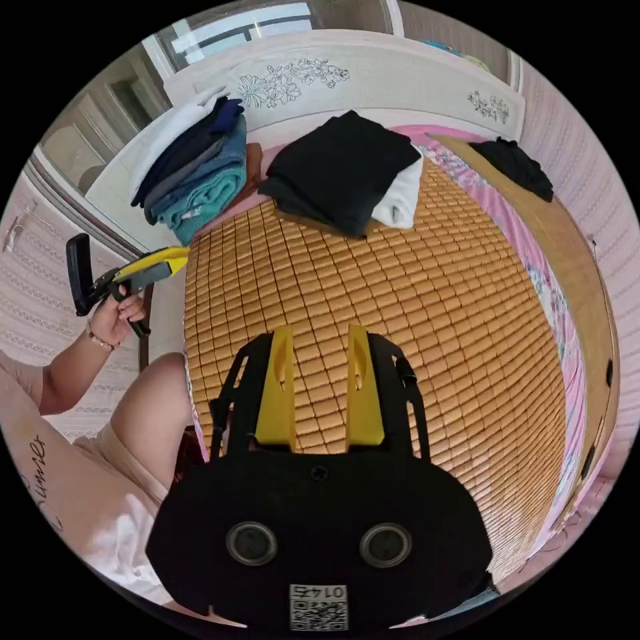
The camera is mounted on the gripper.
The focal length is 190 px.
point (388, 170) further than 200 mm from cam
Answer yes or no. yes
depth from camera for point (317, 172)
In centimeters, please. 30.3 cm from the camera.
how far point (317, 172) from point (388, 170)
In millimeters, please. Around 152 mm, point to point.
